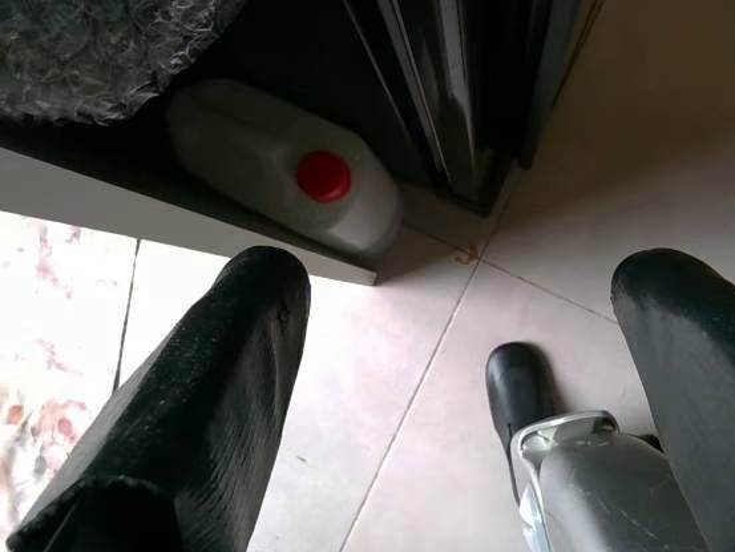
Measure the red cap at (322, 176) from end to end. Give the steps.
True size: about 4.2 cm
Endpoints: (297, 176), (350, 176)
Size in pixels = 350 - 297 = 53 px
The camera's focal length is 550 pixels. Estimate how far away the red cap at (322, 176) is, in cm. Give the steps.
Distance from the camera = focal length * true size / size in pixels = 550 * 4.2 / 53 = 43.6 cm
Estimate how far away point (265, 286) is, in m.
0.083
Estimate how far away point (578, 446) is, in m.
0.308
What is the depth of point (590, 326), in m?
0.633
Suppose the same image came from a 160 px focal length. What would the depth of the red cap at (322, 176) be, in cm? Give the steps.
Distance from the camera = focal length * true size / size in pixels = 160 * 4.2 / 53 = 12.7 cm
